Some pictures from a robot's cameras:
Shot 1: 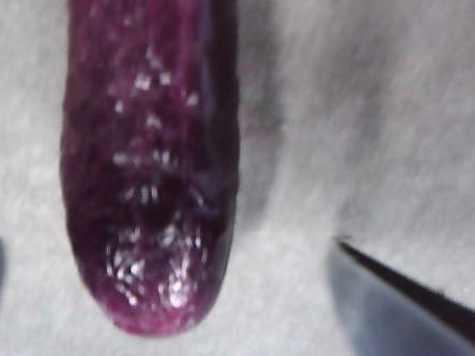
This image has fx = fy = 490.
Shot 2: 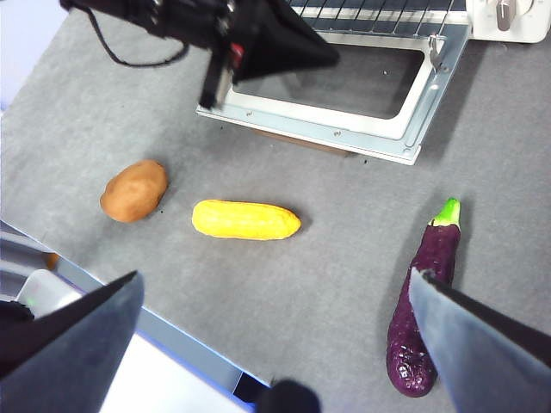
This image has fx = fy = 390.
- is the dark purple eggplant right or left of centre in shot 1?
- Left
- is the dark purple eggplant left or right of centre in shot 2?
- Right
